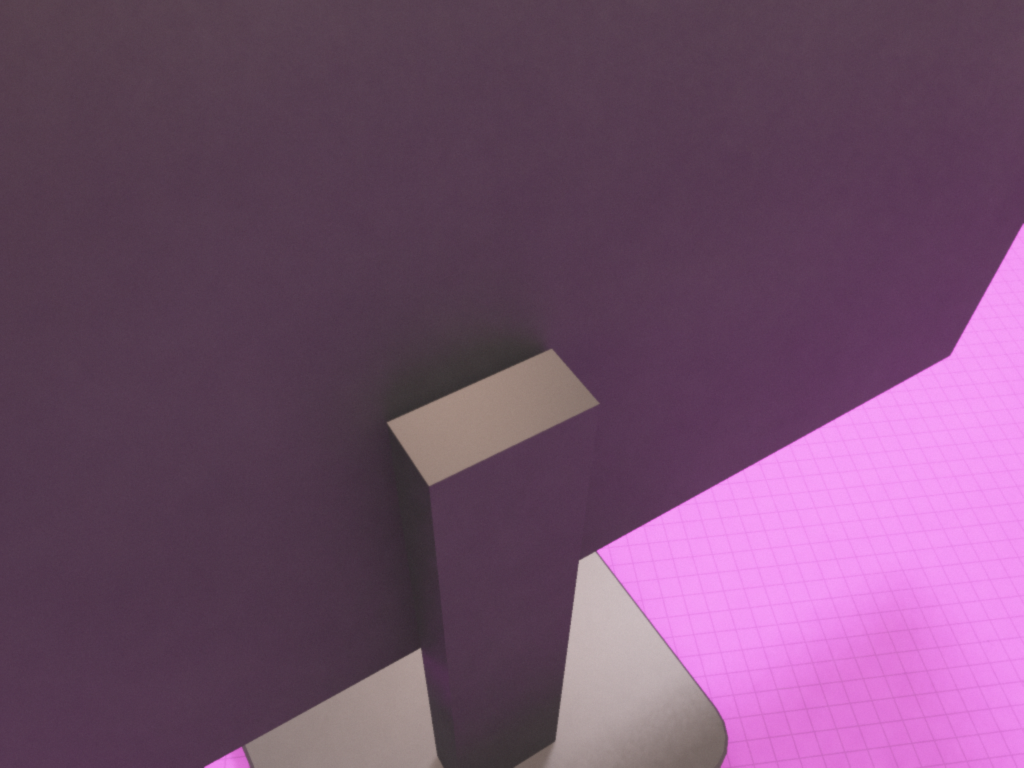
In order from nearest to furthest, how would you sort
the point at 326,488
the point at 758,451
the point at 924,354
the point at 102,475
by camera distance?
the point at 102,475 < the point at 326,488 < the point at 758,451 < the point at 924,354

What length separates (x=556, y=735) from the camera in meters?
0.466

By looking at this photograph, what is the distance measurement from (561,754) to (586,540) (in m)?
0.143

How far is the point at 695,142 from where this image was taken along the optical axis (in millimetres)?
247

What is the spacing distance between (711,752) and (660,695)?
0.037m

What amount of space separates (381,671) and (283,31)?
15.37 inches

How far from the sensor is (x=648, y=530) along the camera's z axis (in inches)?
21.96

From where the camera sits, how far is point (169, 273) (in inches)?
7.29

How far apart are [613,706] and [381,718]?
0.121 m

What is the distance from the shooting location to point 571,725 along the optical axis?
1.540 feet

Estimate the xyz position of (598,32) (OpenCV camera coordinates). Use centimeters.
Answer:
(1.9, -7.9, 20.3)

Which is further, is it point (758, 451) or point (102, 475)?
point (758, 451)

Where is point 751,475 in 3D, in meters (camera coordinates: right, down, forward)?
(0.154, 0.059, 0.586)

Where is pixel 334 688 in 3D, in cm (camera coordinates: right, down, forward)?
(-6.8, 11.7, 35.0)

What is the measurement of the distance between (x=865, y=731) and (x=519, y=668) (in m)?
0.225

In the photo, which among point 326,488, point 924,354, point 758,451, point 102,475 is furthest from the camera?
point 924,354

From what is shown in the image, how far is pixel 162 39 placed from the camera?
6.05 inches

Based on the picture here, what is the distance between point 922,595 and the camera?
531 mm

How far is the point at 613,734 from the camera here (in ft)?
1.530

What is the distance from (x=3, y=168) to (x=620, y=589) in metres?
0.424

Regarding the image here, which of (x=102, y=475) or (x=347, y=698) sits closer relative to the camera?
(x=102, y=475)

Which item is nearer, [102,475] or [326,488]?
[102,475]

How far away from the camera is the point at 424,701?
47.7 cm
